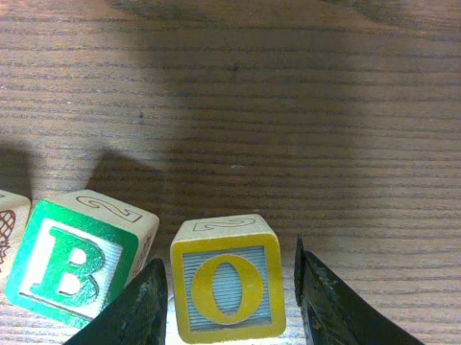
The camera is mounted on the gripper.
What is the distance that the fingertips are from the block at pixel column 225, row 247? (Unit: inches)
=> 0.7 in
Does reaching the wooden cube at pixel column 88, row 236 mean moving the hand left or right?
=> Left
